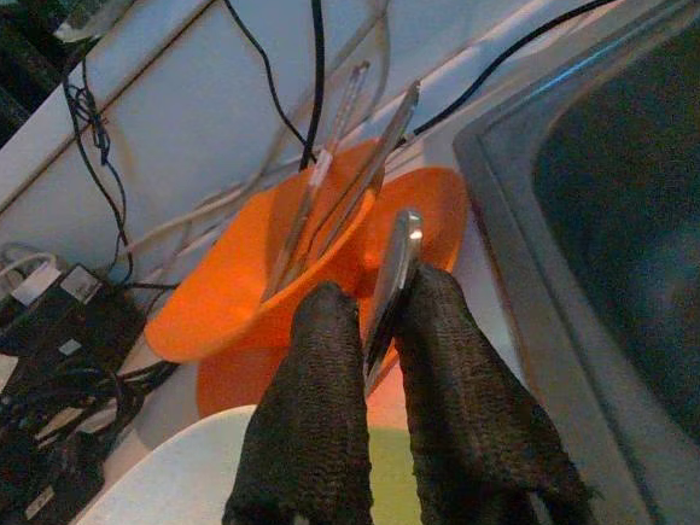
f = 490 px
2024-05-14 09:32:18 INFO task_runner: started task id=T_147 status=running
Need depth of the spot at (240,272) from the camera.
35.4 centimetres or so.
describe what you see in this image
Two dark, textured gripper fingers are at a metal utensil by an orange container with more utensils in it, next to a sink, with black cables and adapters on the left.
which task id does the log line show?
T_147
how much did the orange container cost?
can't tell from a photo
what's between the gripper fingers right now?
a shiny metal utensil
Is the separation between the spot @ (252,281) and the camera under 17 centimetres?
nope
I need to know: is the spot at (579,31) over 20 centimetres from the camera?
yep
